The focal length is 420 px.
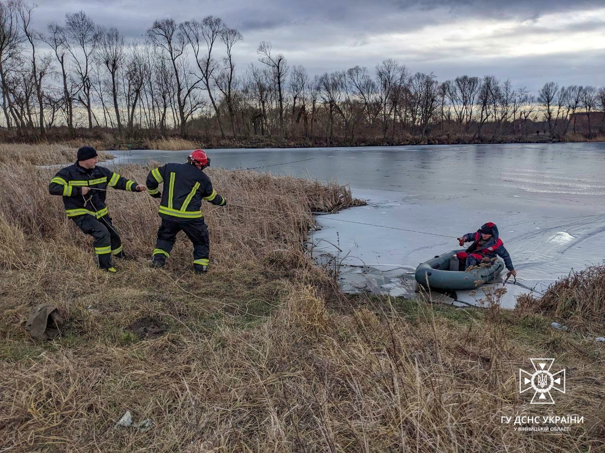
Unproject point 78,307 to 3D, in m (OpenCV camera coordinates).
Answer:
(-1.90, 0.69, 3.53)

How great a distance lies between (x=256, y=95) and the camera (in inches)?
1639

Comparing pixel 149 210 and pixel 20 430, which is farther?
pixel 149 210

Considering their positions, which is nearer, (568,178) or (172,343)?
(172,343)

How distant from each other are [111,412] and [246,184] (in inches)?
278

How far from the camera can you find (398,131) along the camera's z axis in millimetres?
43781

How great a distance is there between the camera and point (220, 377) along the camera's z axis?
100 inches

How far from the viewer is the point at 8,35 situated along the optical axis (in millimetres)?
28953

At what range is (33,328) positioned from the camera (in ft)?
10.3

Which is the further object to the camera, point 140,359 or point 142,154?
point 142,154

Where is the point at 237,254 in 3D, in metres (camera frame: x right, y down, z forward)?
(-0.86, 0.37, 5.51)

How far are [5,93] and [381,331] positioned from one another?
34966mm

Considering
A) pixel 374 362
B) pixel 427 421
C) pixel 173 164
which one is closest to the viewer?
pixel 427 421

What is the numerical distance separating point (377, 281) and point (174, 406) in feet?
10.4

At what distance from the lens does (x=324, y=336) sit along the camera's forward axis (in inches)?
119

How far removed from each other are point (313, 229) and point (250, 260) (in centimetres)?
252

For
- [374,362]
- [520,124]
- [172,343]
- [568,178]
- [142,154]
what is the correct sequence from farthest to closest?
[520,124]
[142,154]
[568,178]
[172,343]
[374,362]

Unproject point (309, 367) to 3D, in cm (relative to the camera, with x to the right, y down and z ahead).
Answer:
(5, 88, 259)

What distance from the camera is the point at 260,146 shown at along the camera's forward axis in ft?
105

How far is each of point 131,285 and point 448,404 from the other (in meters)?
3.38

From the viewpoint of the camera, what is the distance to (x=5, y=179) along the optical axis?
691cm

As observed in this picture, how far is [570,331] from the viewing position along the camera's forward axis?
3.55 metres

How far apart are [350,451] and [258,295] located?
7.75 ft
